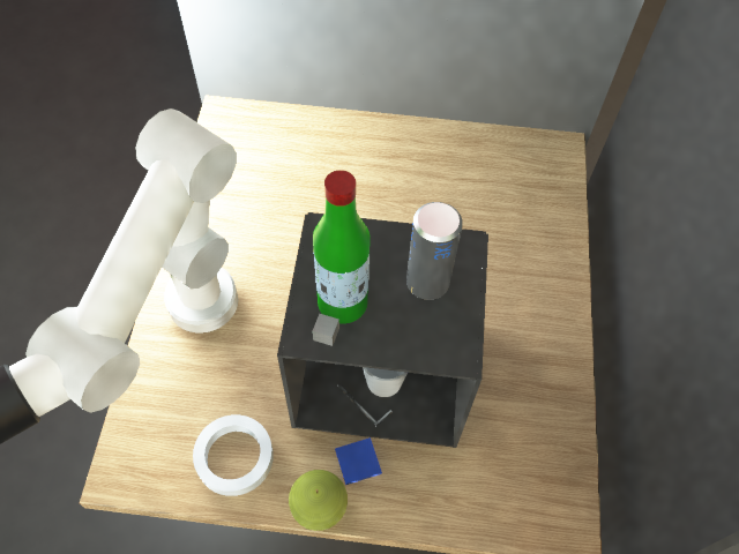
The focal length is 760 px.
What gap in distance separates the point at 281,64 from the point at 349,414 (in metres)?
0.627

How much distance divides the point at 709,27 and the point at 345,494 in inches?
29.81

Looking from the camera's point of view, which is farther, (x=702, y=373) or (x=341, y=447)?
(x=341, y=447)

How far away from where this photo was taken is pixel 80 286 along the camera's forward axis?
206.5cm

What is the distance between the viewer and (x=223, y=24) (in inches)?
49.63

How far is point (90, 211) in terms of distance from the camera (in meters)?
2.193

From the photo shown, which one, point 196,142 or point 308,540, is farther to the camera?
point 308,540

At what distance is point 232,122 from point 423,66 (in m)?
0.359

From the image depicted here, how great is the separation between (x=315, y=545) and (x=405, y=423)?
781 millimetres

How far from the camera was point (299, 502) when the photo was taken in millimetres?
966

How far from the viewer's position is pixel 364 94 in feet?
4.462

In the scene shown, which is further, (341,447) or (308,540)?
(308,540)

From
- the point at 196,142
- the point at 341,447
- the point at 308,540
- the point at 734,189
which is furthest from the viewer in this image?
the point at 308,540

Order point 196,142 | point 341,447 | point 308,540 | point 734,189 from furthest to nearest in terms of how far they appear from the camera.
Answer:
point 308,540 > point 341,447 > point 196,142 > point 734,189

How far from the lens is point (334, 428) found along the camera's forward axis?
1.078 m

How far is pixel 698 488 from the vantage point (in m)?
0.842

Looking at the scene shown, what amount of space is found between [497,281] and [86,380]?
0.659 m

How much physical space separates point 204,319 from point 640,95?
779 millimetres

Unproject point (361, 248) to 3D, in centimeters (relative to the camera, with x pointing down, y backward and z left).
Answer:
(-2.9, -77.9, 0.8)

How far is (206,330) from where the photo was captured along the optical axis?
1150mm

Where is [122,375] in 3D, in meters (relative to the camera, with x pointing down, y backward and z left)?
(0.111, -0.856, 0.278)

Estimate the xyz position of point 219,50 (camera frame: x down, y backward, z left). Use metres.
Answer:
(-0.392, -1.310, 0.258)

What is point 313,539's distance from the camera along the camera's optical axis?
1.737 meters
